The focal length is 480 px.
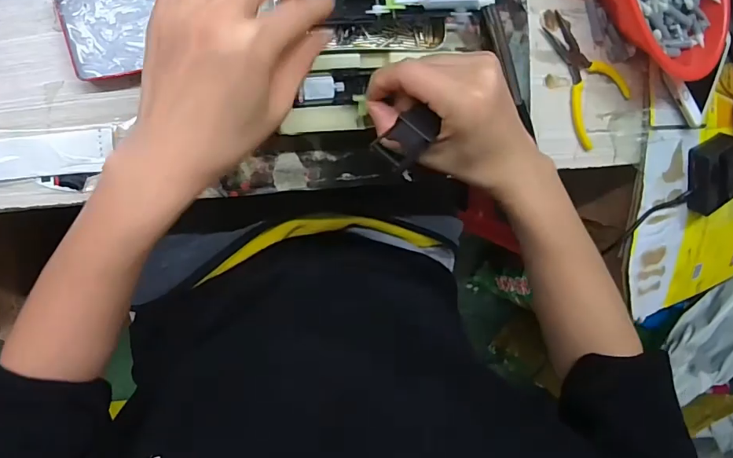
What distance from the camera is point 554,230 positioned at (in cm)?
29.7

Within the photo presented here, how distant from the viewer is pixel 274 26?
0.196 metres

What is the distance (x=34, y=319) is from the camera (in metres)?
0.225

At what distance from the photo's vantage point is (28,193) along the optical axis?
275mm

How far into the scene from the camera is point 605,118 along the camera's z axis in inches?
16.21

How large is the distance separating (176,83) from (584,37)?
35.6 centimetres

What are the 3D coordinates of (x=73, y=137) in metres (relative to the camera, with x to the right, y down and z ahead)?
(-0.195, -0.061, 0.276)

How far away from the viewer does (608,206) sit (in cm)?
56.8

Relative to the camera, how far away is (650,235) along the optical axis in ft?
1.547

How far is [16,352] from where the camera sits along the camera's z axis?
0.741 ft

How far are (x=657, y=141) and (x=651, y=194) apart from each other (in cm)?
5.4

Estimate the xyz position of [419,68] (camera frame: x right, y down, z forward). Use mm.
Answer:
(32, -87, 256)

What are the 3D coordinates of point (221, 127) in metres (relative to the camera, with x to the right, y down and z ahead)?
(-0.065, -0.046, 0.207)

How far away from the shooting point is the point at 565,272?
30.5 cm
